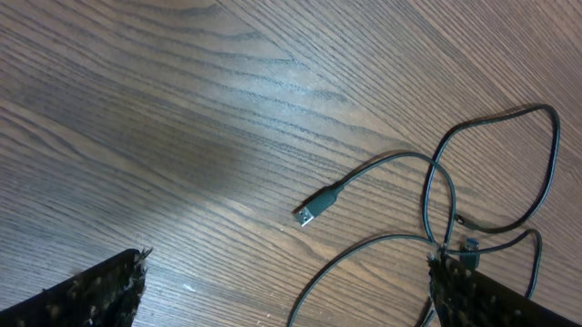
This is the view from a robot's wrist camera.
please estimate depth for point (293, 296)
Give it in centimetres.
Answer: 27.6 centimetres
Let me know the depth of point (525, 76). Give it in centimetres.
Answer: 29.0 centimetres
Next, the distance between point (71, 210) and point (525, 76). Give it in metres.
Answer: 0.412 metres
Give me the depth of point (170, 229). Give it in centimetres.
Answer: 22.8 centimetres
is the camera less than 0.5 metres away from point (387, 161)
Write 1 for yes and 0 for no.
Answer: 1
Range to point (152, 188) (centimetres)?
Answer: 21.6 centimetres
